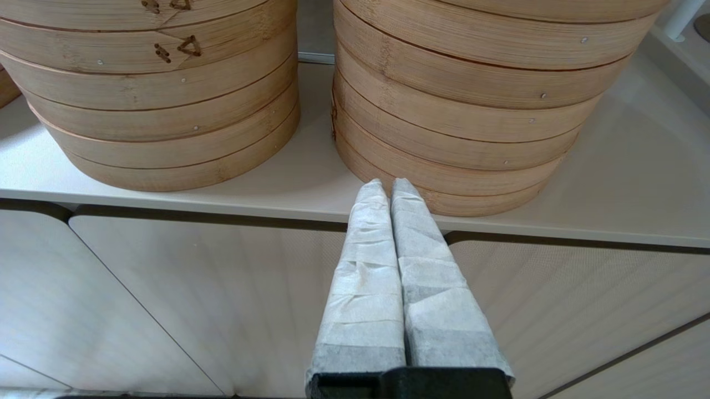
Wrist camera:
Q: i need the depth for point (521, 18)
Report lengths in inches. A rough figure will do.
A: 8 inches
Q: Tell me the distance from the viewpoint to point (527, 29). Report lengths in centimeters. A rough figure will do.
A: 20 centimeters
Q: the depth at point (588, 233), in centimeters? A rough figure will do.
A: 33 centimeters
